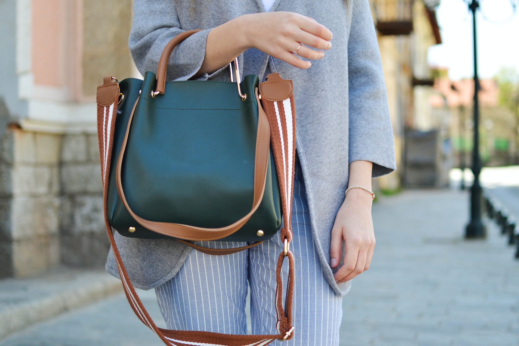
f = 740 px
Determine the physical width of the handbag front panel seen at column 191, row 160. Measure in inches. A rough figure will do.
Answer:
Just about 12 inches.
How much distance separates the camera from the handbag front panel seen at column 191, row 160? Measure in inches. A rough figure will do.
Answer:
Approximately 45 inches.
